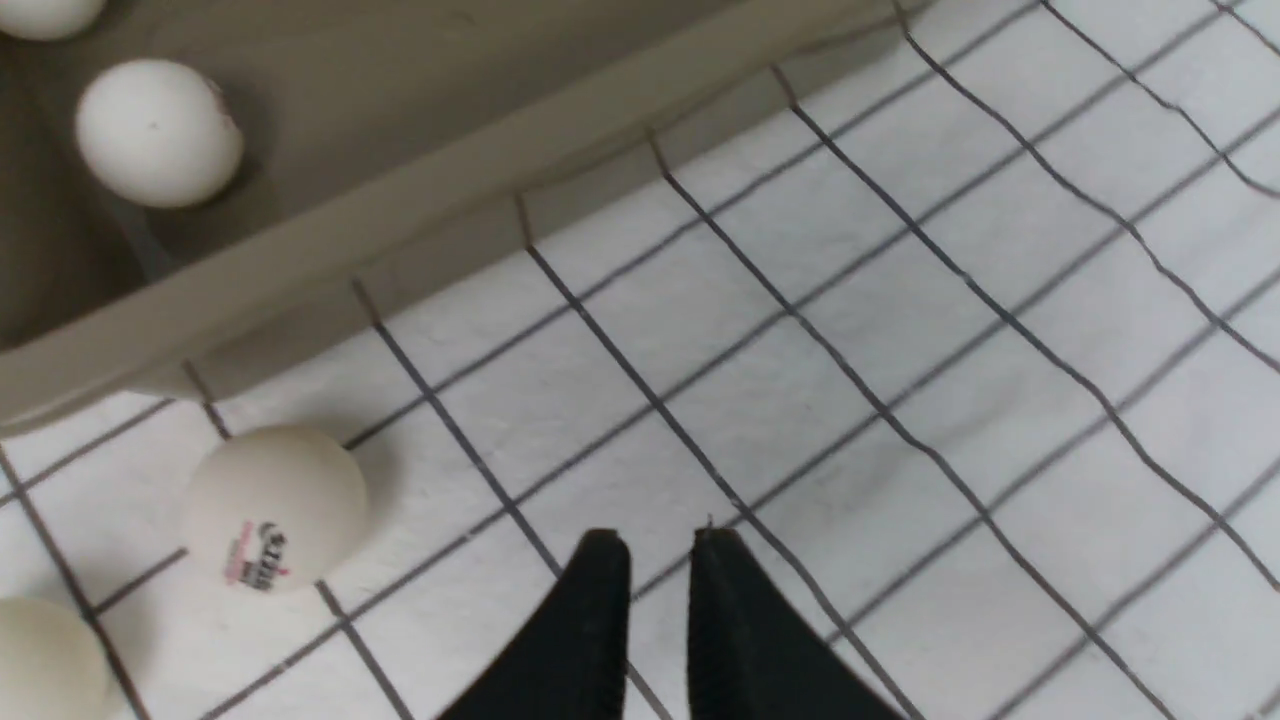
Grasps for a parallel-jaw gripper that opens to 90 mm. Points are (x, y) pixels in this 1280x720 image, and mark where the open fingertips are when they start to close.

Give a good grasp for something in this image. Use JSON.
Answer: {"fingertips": [[177, 605], [408, 451]]}

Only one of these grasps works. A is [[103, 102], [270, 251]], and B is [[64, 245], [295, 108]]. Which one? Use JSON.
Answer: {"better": "A", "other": "blocked"}

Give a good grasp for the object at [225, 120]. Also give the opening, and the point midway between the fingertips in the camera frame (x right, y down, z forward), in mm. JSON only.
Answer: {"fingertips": [[106, 230], [268, 124]], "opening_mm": 52, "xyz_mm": [-127, -55, 254]}

